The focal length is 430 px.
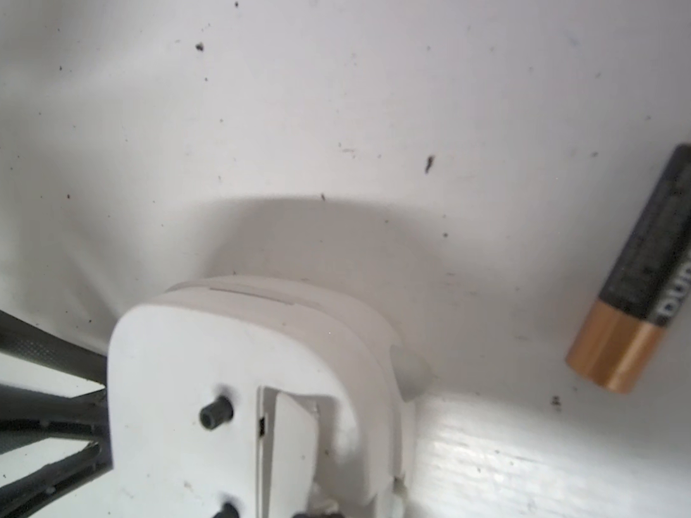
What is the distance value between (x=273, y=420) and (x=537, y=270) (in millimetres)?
74

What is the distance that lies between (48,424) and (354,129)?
13.0 centimetres

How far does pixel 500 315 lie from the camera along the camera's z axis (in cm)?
11.5

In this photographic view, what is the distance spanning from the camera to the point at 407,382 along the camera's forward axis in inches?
4.88

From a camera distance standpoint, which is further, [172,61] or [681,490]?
[172,61]

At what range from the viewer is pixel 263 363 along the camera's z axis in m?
0.098

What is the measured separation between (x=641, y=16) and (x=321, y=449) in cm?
11.0

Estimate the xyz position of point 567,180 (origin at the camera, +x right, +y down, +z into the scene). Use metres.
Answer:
(0.051, -0.017, 0.107)

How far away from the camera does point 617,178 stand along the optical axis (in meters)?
0.103

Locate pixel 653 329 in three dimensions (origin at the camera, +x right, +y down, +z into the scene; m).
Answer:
(0.062, 0.014, 0.091)

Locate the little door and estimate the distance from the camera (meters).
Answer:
(290,449), 0.096 meters

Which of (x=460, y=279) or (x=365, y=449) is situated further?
(x=460, y=279)

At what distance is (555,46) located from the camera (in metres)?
0.105

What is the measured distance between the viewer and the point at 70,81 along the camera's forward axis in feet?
0.539

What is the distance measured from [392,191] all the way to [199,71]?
0.075 meters

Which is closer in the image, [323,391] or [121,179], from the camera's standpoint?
[323,391]

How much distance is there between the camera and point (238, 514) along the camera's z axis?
111 mm

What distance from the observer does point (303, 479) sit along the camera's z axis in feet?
0.309
